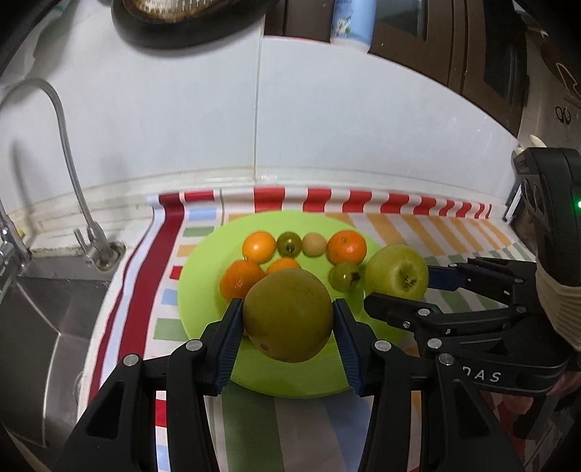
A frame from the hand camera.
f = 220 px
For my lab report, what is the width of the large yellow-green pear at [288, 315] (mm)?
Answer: About 45 mm.
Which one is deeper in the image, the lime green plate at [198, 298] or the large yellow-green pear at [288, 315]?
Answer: The lime green plate is further away.
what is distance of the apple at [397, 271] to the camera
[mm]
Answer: It's 138 mm away.
